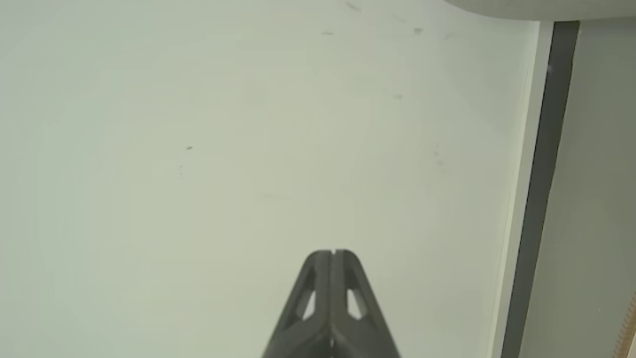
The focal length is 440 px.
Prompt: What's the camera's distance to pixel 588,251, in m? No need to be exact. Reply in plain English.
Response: The range from the camera to pixel 588,251 is 0.59 m.

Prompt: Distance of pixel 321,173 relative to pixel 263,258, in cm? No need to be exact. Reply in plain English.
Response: The distance of pixel 263,258 from pixel 321,173 is about 17 cm.

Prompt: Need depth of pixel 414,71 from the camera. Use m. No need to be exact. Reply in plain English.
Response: The distance between the lens and pixel 414,71 is 0.64 m.

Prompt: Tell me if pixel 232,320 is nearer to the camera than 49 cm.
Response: No

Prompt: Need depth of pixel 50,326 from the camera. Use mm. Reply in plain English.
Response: The camera sees pixel 50,326 at a depth of 690 mm.

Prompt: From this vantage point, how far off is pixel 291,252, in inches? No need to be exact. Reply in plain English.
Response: From where the picture was taken, pixel 291,252 is about 28 in away.

